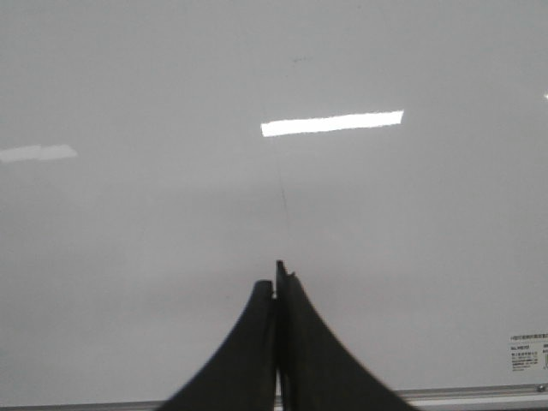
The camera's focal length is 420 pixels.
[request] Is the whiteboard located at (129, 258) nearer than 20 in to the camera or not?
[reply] Yes
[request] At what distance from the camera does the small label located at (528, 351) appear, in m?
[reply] 0.305 m or so.
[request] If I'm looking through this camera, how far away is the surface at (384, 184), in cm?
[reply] It's 30.4 cm away.
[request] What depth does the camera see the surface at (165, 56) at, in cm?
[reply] Estimated at 30.9 cm.
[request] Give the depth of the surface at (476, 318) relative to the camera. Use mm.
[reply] It's roughly 306 mm from the lens.
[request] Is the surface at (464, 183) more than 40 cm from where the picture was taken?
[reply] No
